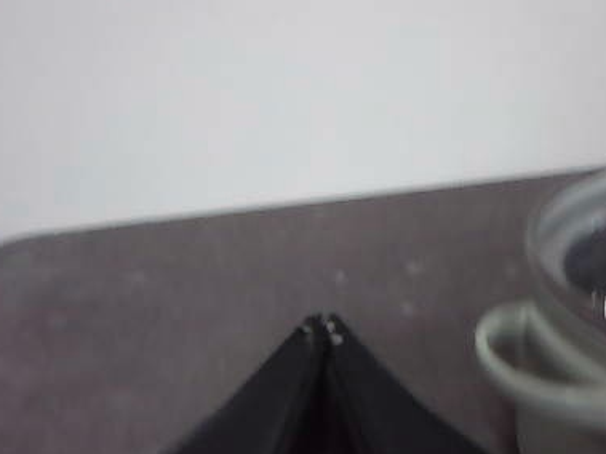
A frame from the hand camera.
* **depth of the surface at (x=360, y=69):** 76.6 centimeters
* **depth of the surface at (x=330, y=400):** 10.9 centimeters
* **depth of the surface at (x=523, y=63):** 76.9 centimeters
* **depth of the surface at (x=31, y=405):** 50.5 centimeters
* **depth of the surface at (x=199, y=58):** 75.3 centimeters
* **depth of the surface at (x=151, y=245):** 75.2 centimeters
